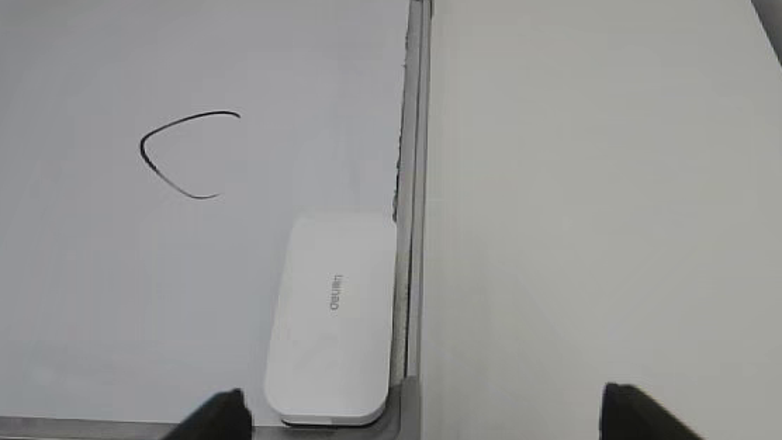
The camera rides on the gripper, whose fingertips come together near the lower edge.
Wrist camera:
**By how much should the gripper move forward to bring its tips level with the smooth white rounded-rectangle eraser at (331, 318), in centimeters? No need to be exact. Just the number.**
22

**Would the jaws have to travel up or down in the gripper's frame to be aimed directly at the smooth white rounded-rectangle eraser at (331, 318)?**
down

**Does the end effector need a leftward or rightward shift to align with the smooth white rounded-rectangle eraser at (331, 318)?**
left

